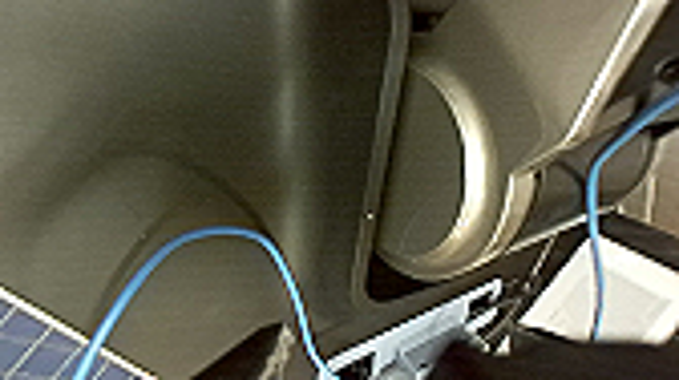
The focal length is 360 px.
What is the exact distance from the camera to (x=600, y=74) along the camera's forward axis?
0.115m

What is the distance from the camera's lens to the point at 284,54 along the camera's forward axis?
0.166m

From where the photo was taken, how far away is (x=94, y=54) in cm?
13.2

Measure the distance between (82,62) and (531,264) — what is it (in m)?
0.434

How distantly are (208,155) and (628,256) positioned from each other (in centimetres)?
96.6

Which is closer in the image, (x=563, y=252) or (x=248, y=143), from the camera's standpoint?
(x=248, y=143)

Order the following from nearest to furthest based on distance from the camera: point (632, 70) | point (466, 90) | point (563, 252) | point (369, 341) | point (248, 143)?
point (632, 70), point (466, 90), point (248, 143), point (369, 341), point (563, 252)

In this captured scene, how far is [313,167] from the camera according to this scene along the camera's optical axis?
18.8 centimetres

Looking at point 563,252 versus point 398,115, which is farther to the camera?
point 563,252

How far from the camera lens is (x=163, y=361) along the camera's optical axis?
18.6 centimetres

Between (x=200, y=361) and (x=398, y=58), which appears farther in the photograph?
(x=200, y=361)

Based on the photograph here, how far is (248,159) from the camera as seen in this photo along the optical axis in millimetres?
176

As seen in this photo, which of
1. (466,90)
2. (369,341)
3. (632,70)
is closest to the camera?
(632,70)

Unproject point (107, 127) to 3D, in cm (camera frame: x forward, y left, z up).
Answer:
(14.1, 8.9, 2.8)

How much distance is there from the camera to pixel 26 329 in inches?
18.10

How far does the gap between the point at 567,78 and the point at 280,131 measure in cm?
12.0

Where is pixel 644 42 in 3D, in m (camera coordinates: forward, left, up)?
(0.112, -0.097, 0.049)

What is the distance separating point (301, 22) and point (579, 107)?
0.384 feet

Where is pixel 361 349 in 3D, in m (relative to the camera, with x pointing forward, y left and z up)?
(0.278, -0.021, -0.115)

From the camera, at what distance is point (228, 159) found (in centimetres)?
17.1

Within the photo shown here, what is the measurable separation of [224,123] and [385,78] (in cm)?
7.5

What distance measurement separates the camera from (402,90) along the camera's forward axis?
169 mm
